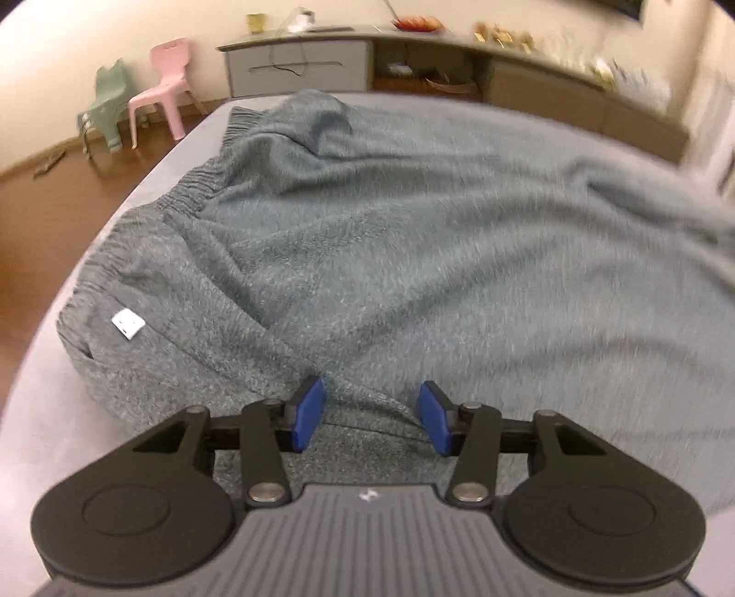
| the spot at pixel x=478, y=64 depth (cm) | 112 |
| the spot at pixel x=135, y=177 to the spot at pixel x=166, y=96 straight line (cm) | 45 |
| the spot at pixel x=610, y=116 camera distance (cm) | 105 |
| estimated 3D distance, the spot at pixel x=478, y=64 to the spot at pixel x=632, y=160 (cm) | 111 |
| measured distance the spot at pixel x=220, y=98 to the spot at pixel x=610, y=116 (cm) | 195 |
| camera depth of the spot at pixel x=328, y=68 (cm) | 109 |
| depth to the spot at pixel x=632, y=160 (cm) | 38 |
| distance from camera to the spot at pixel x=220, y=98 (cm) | 147 |
